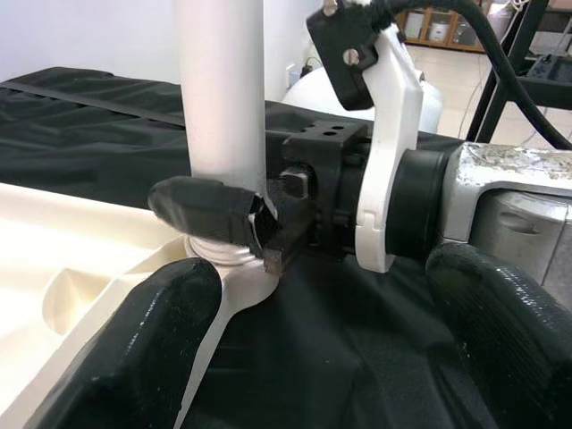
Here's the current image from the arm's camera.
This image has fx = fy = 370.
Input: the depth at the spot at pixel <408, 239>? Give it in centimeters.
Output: 13.8
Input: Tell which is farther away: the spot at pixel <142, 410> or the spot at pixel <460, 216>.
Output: spot at pixel <460, 216>
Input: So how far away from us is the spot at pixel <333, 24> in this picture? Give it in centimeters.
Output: 13.4
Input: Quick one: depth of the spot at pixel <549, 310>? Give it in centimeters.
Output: 6.3
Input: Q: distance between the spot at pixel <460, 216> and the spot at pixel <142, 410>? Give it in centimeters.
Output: 10.7
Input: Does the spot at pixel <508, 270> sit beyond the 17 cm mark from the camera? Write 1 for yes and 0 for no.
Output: 0
